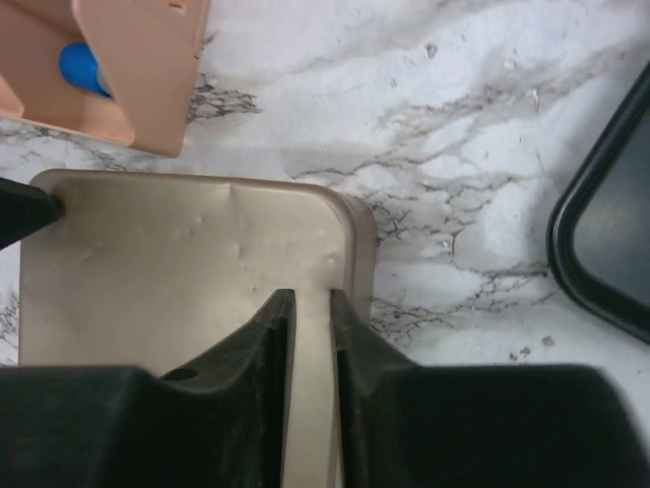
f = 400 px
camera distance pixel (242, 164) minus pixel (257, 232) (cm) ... 7
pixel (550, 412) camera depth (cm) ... 3
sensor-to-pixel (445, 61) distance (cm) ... 21
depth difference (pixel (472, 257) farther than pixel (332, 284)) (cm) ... 5
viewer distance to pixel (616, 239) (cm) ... 19
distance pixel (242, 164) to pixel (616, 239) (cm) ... 21
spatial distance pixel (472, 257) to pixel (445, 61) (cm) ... 11
